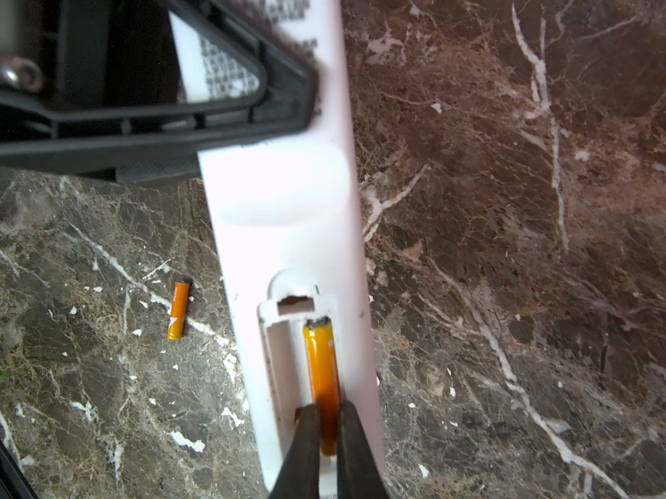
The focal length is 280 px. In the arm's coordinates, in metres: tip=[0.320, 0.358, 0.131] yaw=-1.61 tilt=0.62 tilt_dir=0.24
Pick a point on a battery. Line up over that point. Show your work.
Battery: pixel (321, 376)
Spot straight below the gripper: (353, 352)
Offset right in the image ≈ 0.000 m
Offset up in the image ≈ 0.014 m, after correcting for the viewing angle (in raw pixels, the point is below the landing spot)
Image right, in the arm's axes = (cos(yaw), sin(yaw)) = (cos(-1.61), sin(-1.61)) = (-0.039, -0.999)
Image up, in the arm's axes = (-sin(yaw), cos(yaw)) = (0.999, -0.039)
Move = offset right * image right + offset up * image up = 0.000 * (-0.039, -0.999) + 0.014 * (0.999, -0.039) = (0.014, -0.001) m
Target = tip + move = (0.320, 0.358) + (0.014, -0.001) = (0.334, 0.357) m
Distance to move = sqrt(0.014^2 + (-0.001)^2) = 0.014 m
Lined up to begin with (within 0.02 m)? 0.014 < 0.02, so yes
